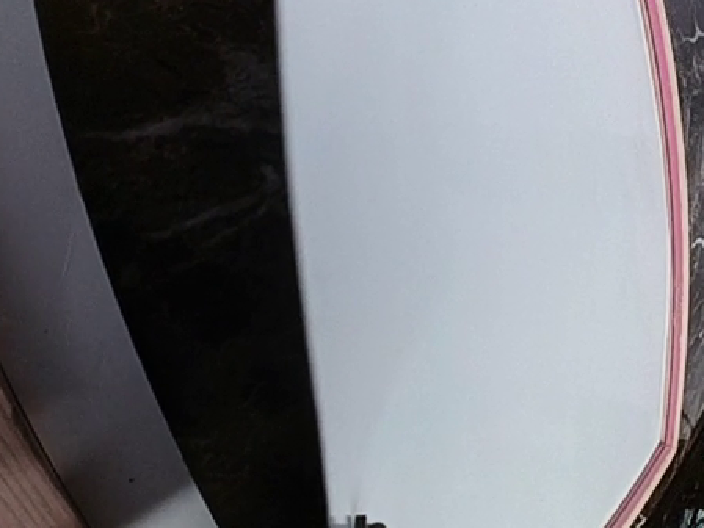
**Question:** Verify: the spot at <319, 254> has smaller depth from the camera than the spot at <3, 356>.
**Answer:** nope

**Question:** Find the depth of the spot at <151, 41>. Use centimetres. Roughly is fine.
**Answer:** 10 cm

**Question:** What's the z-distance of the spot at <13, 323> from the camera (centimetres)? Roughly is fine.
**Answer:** 9 cm

